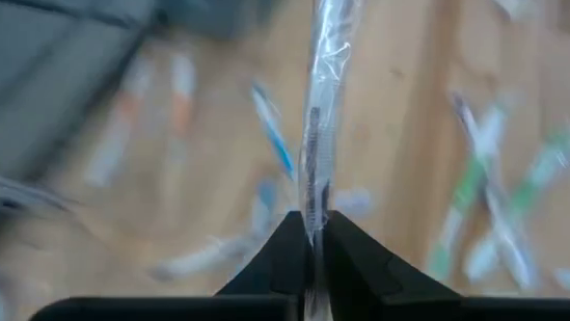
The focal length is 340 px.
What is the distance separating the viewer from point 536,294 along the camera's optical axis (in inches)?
9.61

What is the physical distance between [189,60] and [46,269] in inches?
10.05

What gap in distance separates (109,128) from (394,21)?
0.350 m

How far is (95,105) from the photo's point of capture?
0.370m

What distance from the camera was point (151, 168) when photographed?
32.3 centimetres

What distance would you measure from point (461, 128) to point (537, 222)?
10.4 centimetres

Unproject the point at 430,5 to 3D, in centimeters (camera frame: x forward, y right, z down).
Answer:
(42.0, 18.3, -19.5)

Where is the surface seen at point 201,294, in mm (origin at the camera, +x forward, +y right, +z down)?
(260, -65, 104)

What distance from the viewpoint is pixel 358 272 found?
66 millimetres

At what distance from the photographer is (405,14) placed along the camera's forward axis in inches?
16.36

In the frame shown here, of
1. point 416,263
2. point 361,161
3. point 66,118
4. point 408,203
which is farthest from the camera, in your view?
point 66,118

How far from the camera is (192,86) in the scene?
0.375 metres

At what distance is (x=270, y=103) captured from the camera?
354 millimetres

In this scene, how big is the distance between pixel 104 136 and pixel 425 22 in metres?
0.388

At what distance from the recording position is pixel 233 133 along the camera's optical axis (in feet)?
1.110

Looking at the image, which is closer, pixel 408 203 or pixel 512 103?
pixel 408 203

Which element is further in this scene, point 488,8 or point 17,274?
point 488,8
